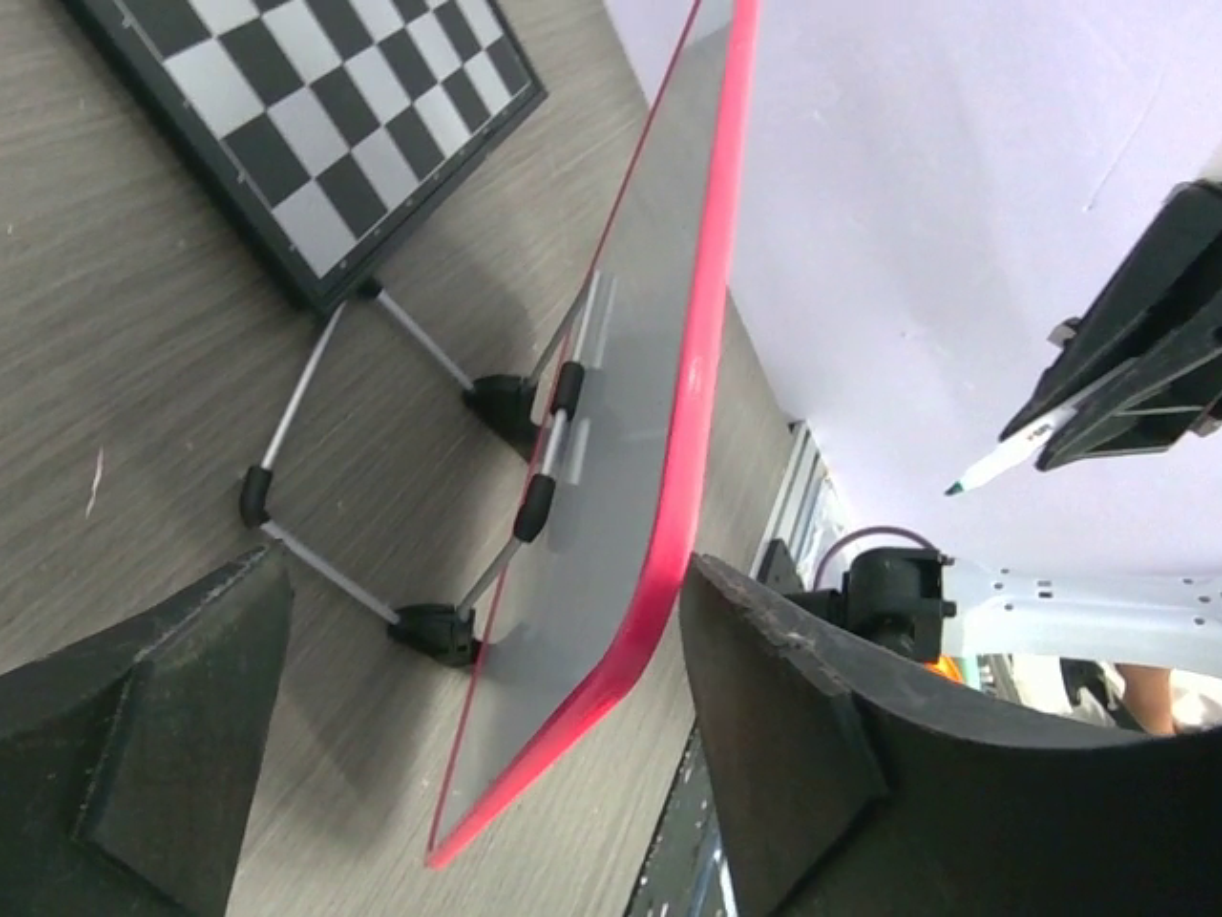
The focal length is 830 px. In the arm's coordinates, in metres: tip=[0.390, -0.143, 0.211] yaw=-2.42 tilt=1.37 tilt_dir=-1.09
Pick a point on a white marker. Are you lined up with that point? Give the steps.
White marker: at (1028, 440)
Going straight down, the gripper lands at: (43, 668)
Error right in the image ≈ 0.277 m
Error up in the image ≈ 0.098 m
Image right, in the arm's axes = (cos(yaw), sin(yaw)) = (cos(-2.42), sin(-2.42)) = (-0.751, -0.661)
Image up, in the arm's axes = (-sin(yaw), cos(yaw)) = (0.661, -0.751)
Move = error right × image right + error up × image up = 0.277 × (-0.751, -0.661) + 0.098 × (0.661, -0.751) = (-0.143, -0.257) m
New position = tip + move = (0.390, -0.143) + (-0.143, -0.257) = (0.247, -0.400) m
Distance to move = √((-0.143)² + (-0.257)²) = 0.294 m
Lined up (within 0.02 m)? 0.294 ≥ 0.02, so no
